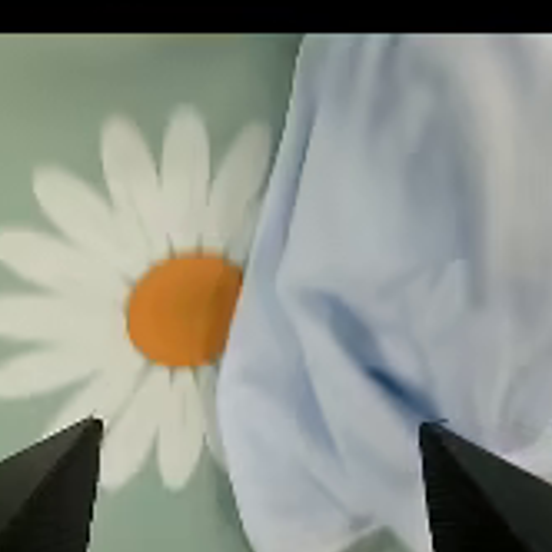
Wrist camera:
Depth check: which is nearer the camera, point <357, 327> or point <11, 294>?
point <11, 294>
Depth check: which is nearer the camera, point <310, 500> or point <131, 114>?
point <131, 114>
How far away does point <207, 221> sit from the point where this was shot? In inches, please.
9.1
Need depth of point <187, 414> from the camera. In inches, please.
9.5
Checking: how far is point <118, 487> from my camera right now? In inches, please.
9.4
how far is it point <187, 414> to point <131, 114>
In inches, please.
3.5
